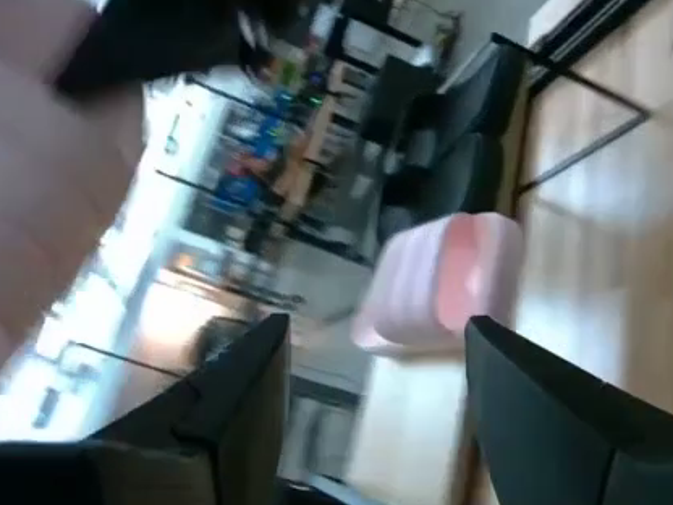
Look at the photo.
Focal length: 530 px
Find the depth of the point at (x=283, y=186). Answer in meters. approx. 3.794 meters
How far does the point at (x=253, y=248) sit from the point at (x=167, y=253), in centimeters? approx. 66.8 centimeters
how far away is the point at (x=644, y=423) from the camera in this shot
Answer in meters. approx. 0.062 meters
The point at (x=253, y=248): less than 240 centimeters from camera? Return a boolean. false
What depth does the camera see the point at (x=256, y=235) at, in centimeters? approx. 414.3 centimeters
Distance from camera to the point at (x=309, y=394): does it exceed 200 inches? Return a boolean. false
